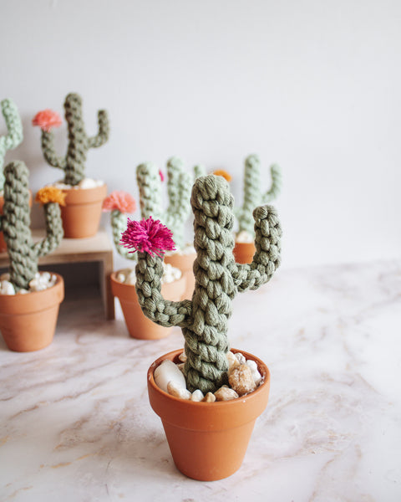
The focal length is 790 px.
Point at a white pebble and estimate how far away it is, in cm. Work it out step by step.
Location: (169, 376)
Opposite edges: (154, 370), (185, 383)
Size in the image = √((185 − 154)² + (383 − 370)²) = 34 px
True size ≈ 2.0 cm
Distance = focal length × true size / size in the image = 790 × 2.0 / 34 = 46.5 cm
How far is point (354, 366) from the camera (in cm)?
61.4
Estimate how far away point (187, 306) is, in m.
0.475
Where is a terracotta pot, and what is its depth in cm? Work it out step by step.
Location: (208, 427)
Opposite edges: (163, 423), (251, 428)
Size in the image = √((251 − 163)² + (428 − 423)²) = 88 px
True size ≈ 5.1 cm
Distance = focal length × true size / size in the image = 790 × 5.1 / 88 = 45.8 cm
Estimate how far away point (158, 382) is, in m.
0.476
